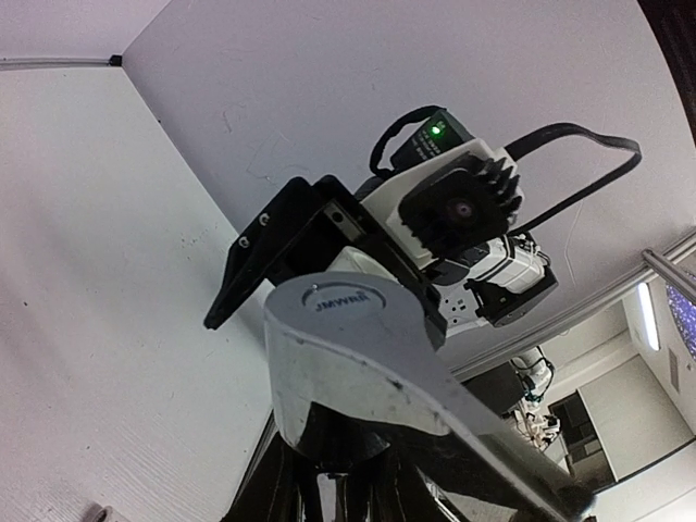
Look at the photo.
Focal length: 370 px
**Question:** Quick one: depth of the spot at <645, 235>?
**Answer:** approximately 24.4in

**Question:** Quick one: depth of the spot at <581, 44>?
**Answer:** approximately 19.9in

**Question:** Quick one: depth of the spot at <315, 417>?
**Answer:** approximately 2.5in

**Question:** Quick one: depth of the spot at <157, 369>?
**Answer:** approximately 16.5in

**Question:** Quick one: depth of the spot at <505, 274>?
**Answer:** approximately 16.6in

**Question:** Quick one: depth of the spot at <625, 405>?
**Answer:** approximately 159.2in

